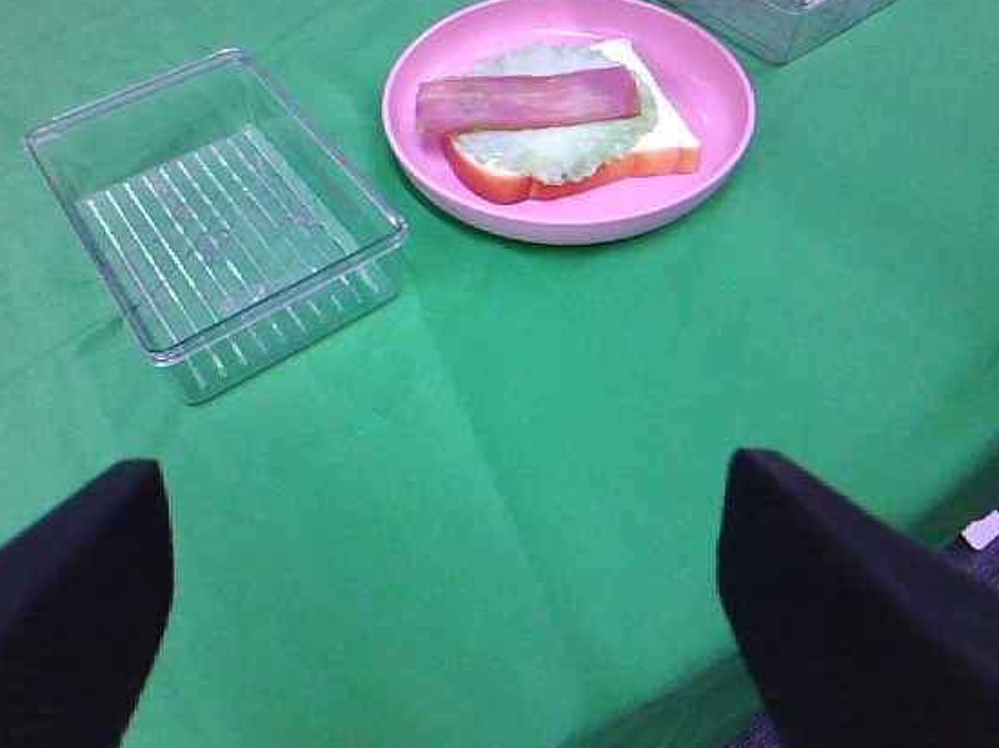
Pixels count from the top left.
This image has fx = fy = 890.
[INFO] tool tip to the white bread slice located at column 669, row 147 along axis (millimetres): 386
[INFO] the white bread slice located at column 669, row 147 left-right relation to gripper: right
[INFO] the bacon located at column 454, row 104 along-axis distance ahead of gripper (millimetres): 407
